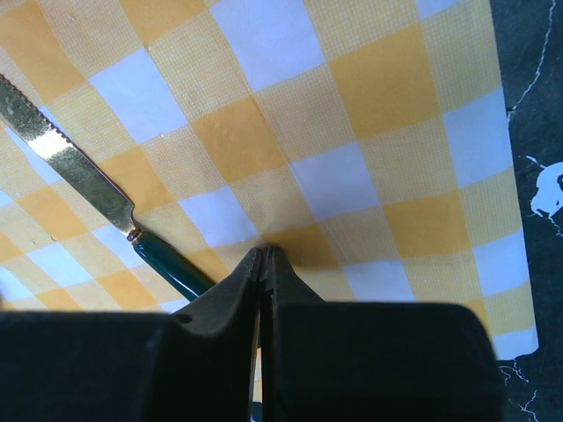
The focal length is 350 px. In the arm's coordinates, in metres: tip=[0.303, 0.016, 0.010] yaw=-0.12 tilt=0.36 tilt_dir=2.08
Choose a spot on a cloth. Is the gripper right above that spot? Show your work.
Cloth: pixel (369, 88)
Spot straight below the gripper: (263, 253)
Gap right in the picture ≈ 0.034 m
Gap up in the picture ≈ 0.072 m
Picture right, in the arm's axes = (cos(yaw), sin(yaw)) = (cos(-0.12), sin(-0.12)) = (0.993, -0.120)
Picture up, in the arm's axes = (-sin(yaw), cos(yaw)) = (0.120, 0.993)
Move = gap right · picture right + gap up · picture up = 0.034 · (0.993, -0.120) + 0.072 · (0.120, 0.993) = (0.042, 0.067) m
Goal = tip + move = (0.303, 0.016) + (0.042, 0.067) = (0.345, 0.083) m
Distance to move = √(0.042² + 0.067²) = 0.079 m
Lined up (within 0.02 m)? 0.079 ≥ 0.02, so no
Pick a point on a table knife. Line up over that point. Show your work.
Table knife: pixel (106, 215)
Spot straight below the gripper: (263, 253)
Gap right in the picture ≈ -0.071 m
Gap up in the picture ≈ 0.011 m
Picture right, in the arm's axes = (cos(yaw), sin(yaw)) = (cos(-0.12), sin(-0.12)) = (0.993, -0.120)
Picture up, in the arm's axes = (-sin(yaw), cos(yaw)) = (0.120, 0.993)
Move = gap right · picture right + gap up · picture up = -0.071 · (0.993, -0.120) + 0.011 · (0.120, 0.993) = (-0.069, 0.019) m
Goal = tip + move = (0.303, 0.016) + (-0.069, 0.019) = (0.234, 0.035) m
Distance to move = √((-0.069)² + 0.019²) = 0.072 m
Already lined up (within 0.02 m)? 0.072 ≥ 0.02, so no
